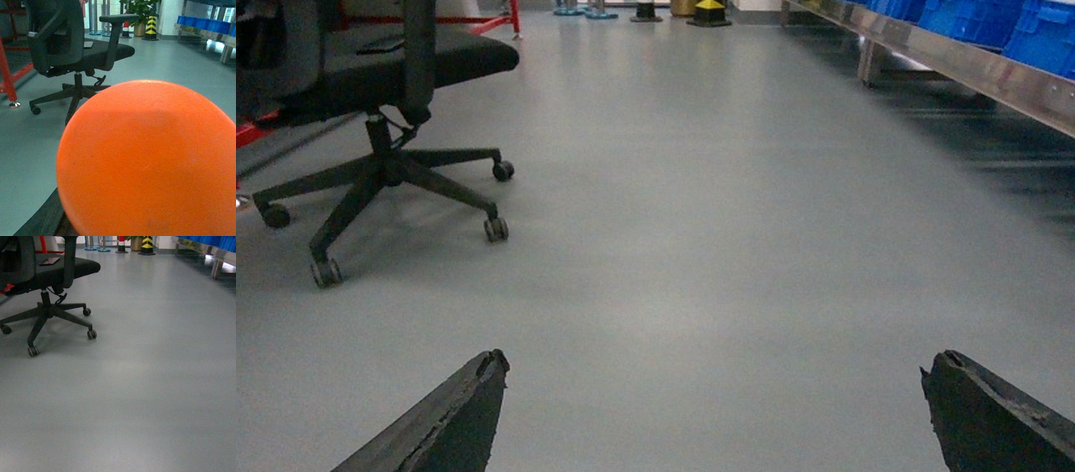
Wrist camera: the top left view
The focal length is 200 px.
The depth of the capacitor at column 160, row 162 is 6.7 centimeters.
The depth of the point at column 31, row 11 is 104.1 centimeters.
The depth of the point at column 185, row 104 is 7.5 centimeters.
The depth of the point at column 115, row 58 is 107.5 centimeters.
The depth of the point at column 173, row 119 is 7.3 centimeters.
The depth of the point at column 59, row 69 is 111.2 centimeters.
